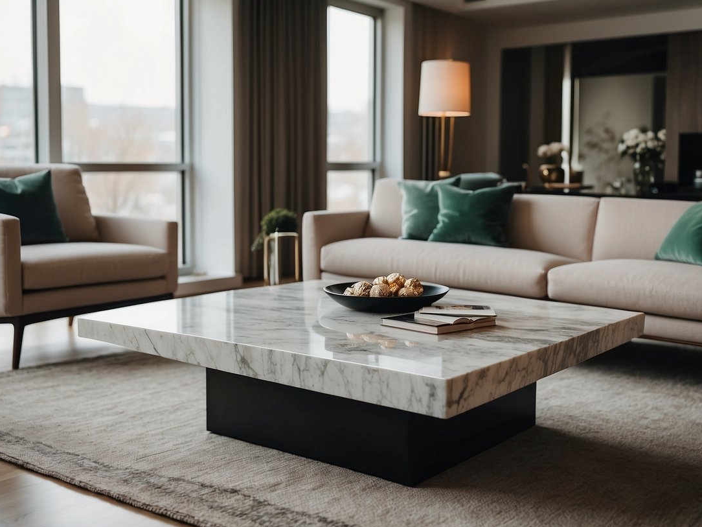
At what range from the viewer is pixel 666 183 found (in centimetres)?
732

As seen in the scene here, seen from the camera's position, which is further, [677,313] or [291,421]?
[677,313]

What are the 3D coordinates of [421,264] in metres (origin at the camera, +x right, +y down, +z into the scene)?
(0.36, 0.00, 3.97)

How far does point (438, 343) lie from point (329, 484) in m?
0.47

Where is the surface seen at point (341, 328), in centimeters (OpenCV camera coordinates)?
(-3, 19, 230)

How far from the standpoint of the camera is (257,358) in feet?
6.73

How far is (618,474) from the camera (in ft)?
7.14

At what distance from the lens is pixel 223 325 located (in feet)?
7.69

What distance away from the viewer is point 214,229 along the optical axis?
19.1 ft

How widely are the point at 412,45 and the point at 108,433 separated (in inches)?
223

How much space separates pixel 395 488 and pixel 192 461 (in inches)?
23.6

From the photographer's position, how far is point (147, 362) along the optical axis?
11.3 feet

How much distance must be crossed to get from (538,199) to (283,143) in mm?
2388

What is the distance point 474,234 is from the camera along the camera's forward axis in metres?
4.19

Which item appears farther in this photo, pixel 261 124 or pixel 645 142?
pixel 645 142

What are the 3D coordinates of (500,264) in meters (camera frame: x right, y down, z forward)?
(0.71, 0.00, 3.73)

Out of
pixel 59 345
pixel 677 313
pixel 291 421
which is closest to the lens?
pixel 291 421

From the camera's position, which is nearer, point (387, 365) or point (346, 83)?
point (387, 365)

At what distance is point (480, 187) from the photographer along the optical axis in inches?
173

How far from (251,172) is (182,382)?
9.77ft

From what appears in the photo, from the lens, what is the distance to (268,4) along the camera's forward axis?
5838 mm

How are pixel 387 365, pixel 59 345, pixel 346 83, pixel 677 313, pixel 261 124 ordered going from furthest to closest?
1. pixel 346 83
2. pixel 261 124
3. pixel 59 345
4. pixel 677 313
5. pixel 387 365

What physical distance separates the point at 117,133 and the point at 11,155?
811 millimetres
